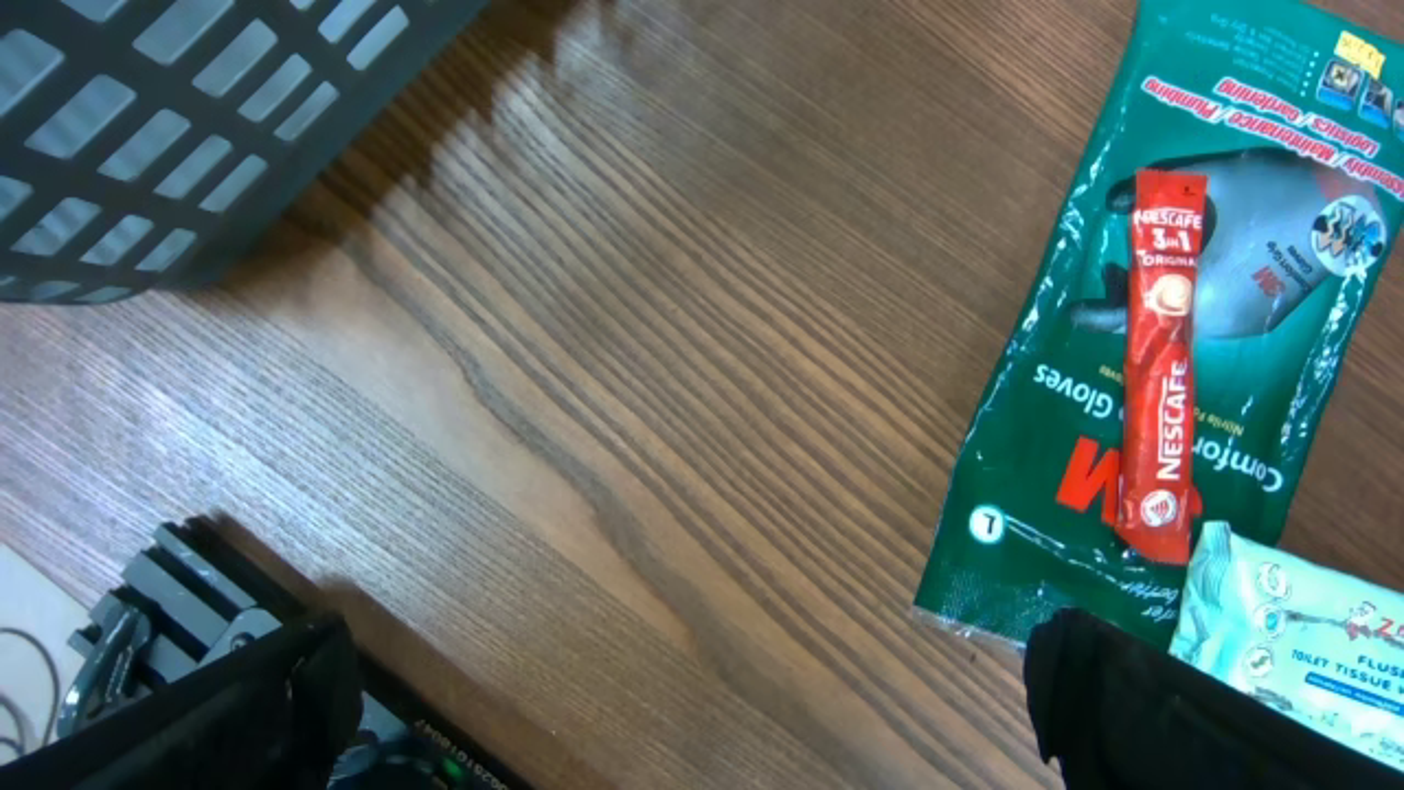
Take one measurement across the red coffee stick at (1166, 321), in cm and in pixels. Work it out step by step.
Physical size ≈ 15.4 cm
Endpoints: (1155, 559), (1174, 173)
Size in the image = √((1174 - 1155)² + (559 - 173)²) = 386 px
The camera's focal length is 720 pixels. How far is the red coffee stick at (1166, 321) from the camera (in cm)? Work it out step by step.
Distance from the camera = focal length × physical size / size in the image = 720 × 15.4 / 386 = 28.7 cm
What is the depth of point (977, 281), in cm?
30.2
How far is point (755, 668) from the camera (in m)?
0.295
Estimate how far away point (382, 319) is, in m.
0.300
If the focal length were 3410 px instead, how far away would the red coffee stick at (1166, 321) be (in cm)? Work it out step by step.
Distance from the camera = focal length × physical size / size in the image = 3410 × 15.4 / 386 = 136.0 cm
